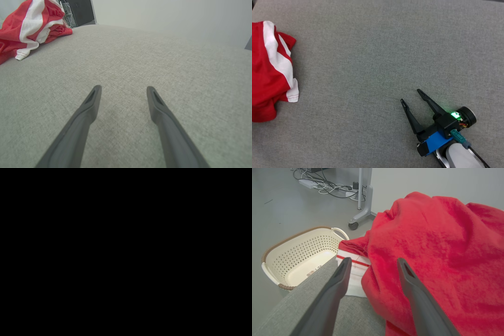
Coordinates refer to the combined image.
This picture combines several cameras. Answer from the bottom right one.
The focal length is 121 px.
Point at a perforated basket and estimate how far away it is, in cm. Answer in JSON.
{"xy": [302, 258], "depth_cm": 56.1}
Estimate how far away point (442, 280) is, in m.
0.11
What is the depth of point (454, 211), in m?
0.13
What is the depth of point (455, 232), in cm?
11.7
